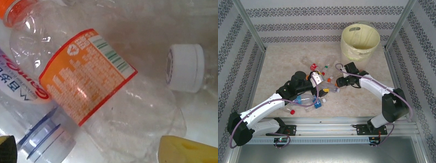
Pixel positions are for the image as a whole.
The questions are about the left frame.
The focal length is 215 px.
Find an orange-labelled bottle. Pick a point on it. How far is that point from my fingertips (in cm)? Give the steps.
Where the fingertips would meet: at (87, 146), depth ≈ 9.3 cm
Orange-labelled bottle: at (86, 80), depth ≈ 12.1 cm
Forward = object depth - fingertip depth = 12.1 - 9.3 = 2.8 cm
Right of the fingertips ≈ -0.1 cm
Down from the fingertips ≈ -2.7 cm
Total distance = √(forward² + right² + down²) = √(2.8² + (-0.1)² + (-2.7)²) = 3.9 cm
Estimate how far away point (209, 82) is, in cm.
12.7
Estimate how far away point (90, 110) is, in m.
0.121
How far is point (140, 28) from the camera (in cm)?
17.4
